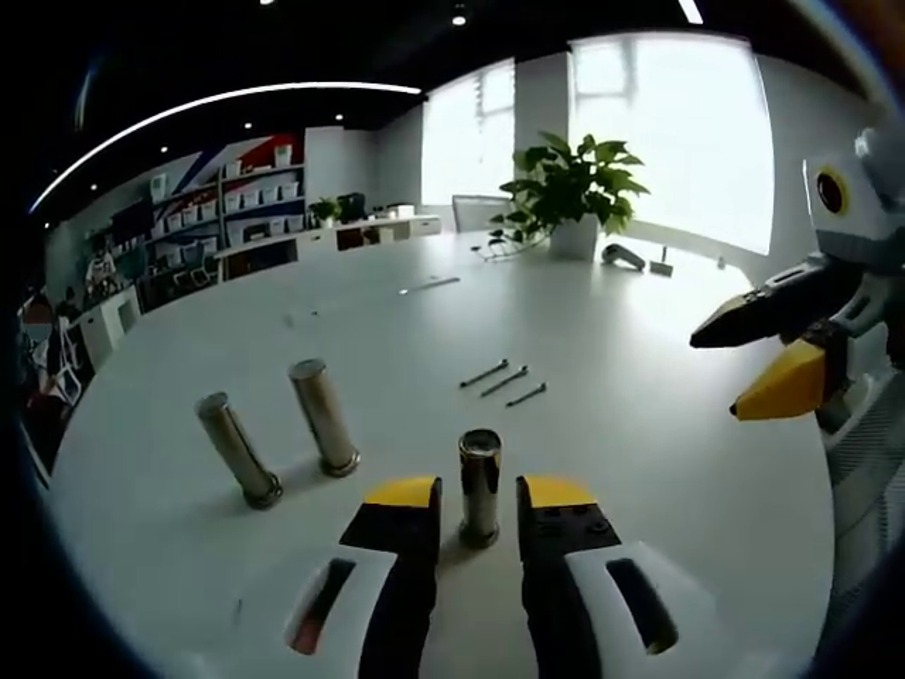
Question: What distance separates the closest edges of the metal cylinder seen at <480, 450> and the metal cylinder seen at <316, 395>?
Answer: ~7.2 centimetres

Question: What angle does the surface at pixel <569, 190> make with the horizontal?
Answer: ~63 degrees

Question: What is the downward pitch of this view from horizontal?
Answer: ~26 degrees

